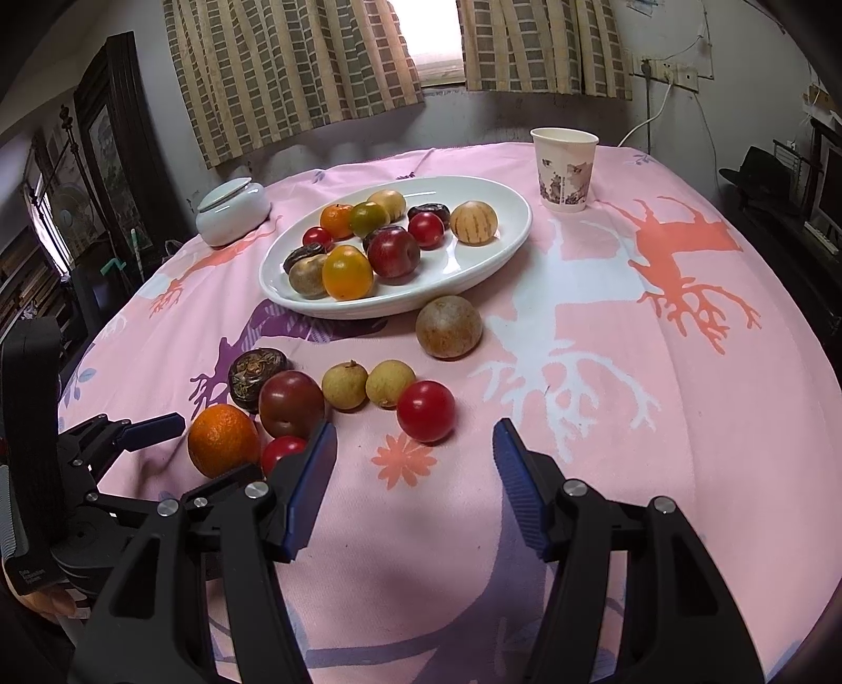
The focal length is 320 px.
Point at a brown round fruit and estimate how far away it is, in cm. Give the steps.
Pixel: (448, 327)
Edge pixels: (420, 343), (478, 312)
Size in the image = √((478 − 420)² + (343 − 312)²) = 66 px
Actual size ≈ 3.9 cm
Depth = focal length × actual size ÷ size in the image = 320 × 3.9 ÷ 66 = 18.9 cm
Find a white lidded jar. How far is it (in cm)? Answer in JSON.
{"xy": [234, 212], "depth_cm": 42.4}
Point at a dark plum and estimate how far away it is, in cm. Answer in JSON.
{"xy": [291, 402], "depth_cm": 15.9}
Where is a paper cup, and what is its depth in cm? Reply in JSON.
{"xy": [564, 168], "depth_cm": 25.9}
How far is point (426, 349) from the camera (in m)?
0.199
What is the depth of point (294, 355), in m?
0.224
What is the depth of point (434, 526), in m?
0.129
